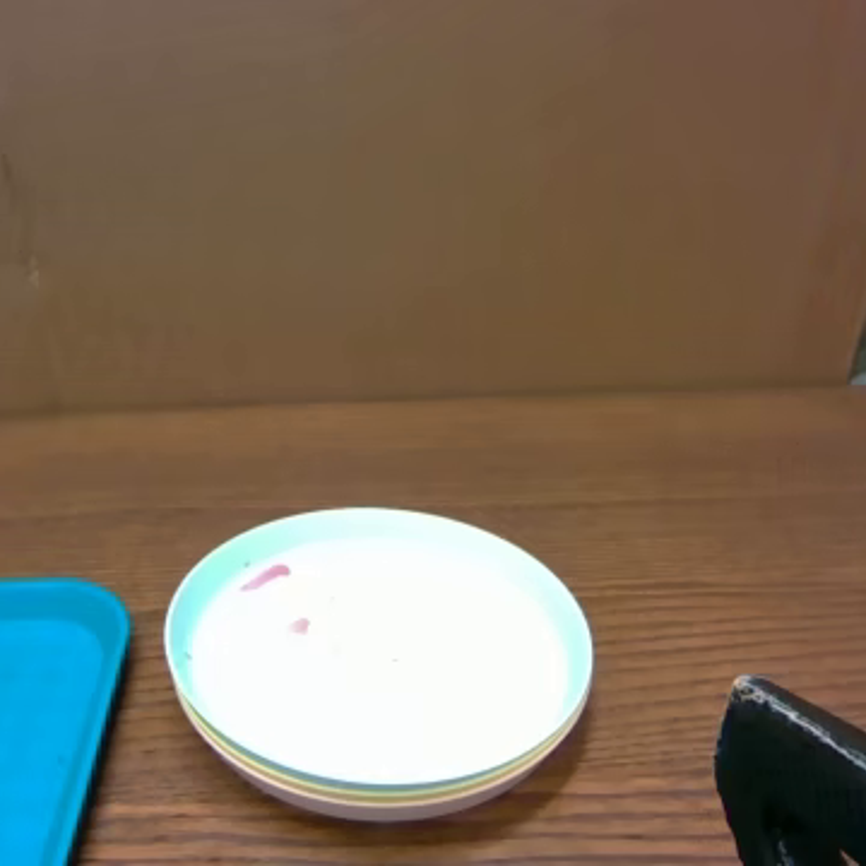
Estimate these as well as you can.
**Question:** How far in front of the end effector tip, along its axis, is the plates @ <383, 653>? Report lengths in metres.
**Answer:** 0.207 m

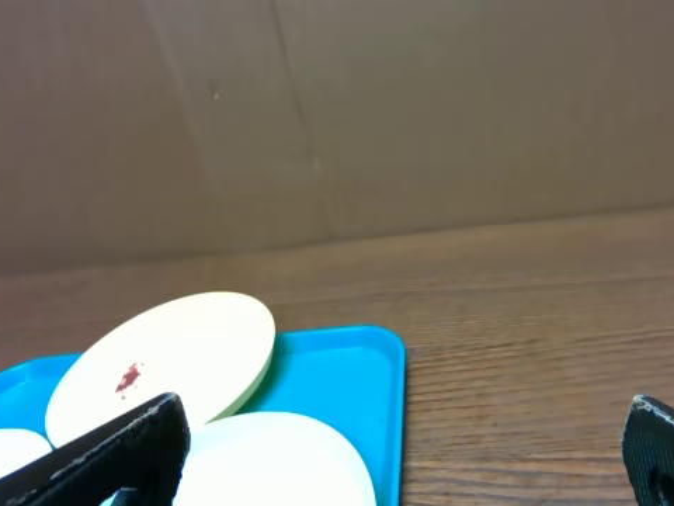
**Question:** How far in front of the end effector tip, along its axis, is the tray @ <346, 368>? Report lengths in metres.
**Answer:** 0.239 m

